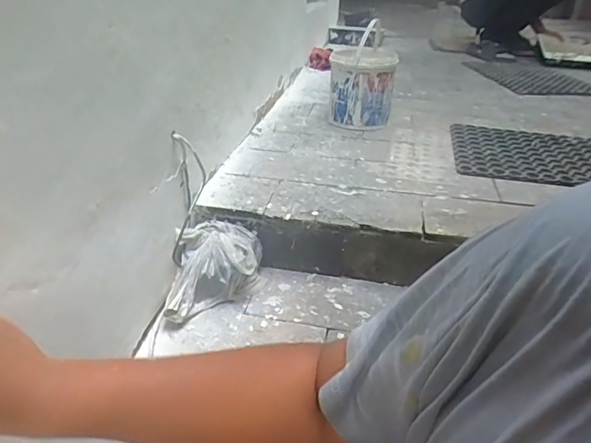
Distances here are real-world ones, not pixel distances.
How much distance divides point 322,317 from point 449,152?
0.60 m

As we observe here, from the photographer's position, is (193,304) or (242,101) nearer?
(193,304)

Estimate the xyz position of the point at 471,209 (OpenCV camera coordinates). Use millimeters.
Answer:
(351, -24, 986)

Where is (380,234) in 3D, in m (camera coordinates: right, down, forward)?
(0.161, 0.025, 0.927)

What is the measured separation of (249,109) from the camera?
4.393 feet

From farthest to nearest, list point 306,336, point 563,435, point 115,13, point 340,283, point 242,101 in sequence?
point 242,101
point 340,283
point 306,336
point 115,13
point 563,435

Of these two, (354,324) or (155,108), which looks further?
(354,324)

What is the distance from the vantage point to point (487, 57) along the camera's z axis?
2.36m

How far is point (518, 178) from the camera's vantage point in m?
1.12

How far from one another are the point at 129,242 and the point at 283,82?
1172 millimetres

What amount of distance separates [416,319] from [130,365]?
243 millimetres

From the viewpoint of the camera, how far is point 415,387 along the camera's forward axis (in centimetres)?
27.8

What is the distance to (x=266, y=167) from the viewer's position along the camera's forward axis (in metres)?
1.15

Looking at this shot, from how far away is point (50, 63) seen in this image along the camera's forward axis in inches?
20.71

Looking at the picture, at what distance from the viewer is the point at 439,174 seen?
1131 mm

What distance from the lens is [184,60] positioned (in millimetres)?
848

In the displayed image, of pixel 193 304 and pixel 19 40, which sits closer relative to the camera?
pixel 19 40

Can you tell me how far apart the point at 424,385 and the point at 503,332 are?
58 millimetres

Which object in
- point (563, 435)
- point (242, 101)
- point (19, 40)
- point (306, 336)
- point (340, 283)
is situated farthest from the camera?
point (242, 101)

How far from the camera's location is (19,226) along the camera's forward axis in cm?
50.2

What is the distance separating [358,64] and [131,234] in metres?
0.85

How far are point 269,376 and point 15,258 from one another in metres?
0.29

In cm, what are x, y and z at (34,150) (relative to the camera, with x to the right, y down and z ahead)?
(-27.3, -7.4, 51.6)
